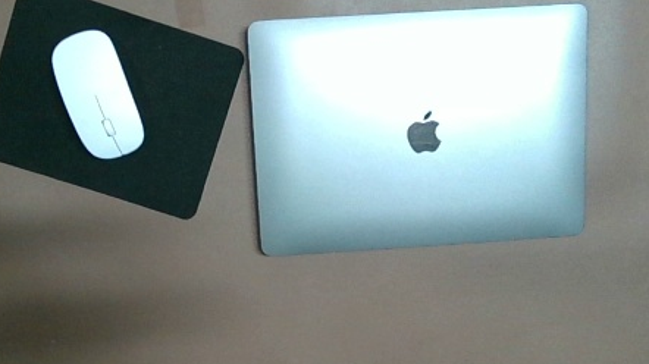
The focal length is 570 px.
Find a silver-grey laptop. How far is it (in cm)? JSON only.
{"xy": [413, 128], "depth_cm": 51.3}
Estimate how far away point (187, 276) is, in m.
0.534
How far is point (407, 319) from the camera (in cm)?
54.5
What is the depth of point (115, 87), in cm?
48.9
